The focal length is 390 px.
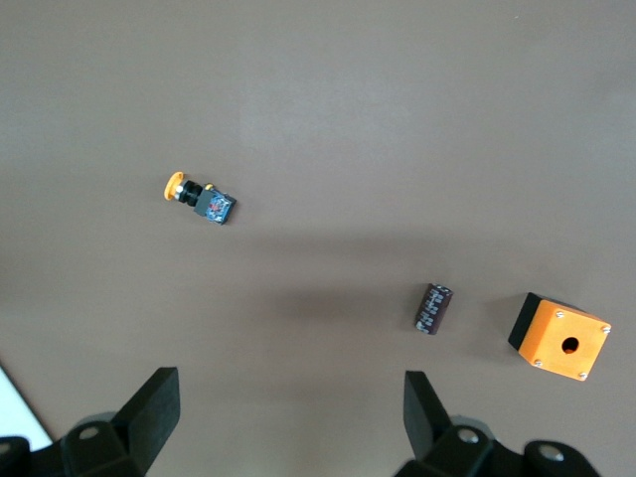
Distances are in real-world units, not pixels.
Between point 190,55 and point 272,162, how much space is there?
6.38 inches

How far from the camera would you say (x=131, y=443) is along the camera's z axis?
0.114 m

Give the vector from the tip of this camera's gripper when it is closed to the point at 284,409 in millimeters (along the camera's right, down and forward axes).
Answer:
(-40, 183, 384)

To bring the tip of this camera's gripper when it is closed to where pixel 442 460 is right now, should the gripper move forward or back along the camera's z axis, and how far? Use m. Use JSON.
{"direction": "back", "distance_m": 0.068}

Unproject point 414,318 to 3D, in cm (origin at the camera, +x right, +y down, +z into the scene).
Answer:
(12.8, 10.6, 51.9)

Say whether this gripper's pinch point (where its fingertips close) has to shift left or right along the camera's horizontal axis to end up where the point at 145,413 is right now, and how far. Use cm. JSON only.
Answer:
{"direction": "left", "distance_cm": 4.4}

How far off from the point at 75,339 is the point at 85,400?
9.6 cm

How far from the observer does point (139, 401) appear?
0.123 meters

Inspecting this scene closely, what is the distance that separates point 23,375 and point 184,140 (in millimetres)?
413

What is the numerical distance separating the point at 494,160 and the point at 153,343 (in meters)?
0.515

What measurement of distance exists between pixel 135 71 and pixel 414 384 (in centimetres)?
49.6

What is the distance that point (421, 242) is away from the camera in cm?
50.0

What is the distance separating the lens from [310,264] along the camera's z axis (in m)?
0.508

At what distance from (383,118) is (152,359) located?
0.450 m

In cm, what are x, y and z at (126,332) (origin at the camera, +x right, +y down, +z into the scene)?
(-26.9, 12.8, 53.1)

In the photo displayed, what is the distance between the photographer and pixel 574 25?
450 millimetres

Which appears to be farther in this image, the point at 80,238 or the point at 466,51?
the point at 80,238

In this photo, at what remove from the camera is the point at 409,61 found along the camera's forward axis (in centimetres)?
46.1

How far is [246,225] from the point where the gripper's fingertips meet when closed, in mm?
356

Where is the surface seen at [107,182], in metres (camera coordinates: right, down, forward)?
(-0.275, -0.075, 0.494)

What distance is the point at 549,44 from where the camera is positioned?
1.489ft

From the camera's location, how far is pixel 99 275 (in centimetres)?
51.7

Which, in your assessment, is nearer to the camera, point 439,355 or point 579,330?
point 579,330

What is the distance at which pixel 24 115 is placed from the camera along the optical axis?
1.579 feet
